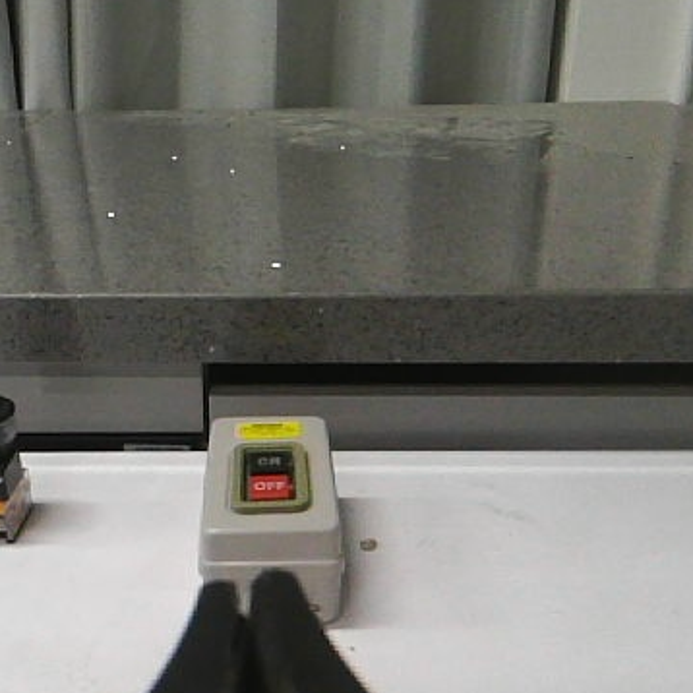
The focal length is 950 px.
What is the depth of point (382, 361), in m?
0.501
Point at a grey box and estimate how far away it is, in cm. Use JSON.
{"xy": [271, 535], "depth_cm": 37.8}
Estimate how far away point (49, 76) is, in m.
1.047
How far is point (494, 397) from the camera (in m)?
0.523
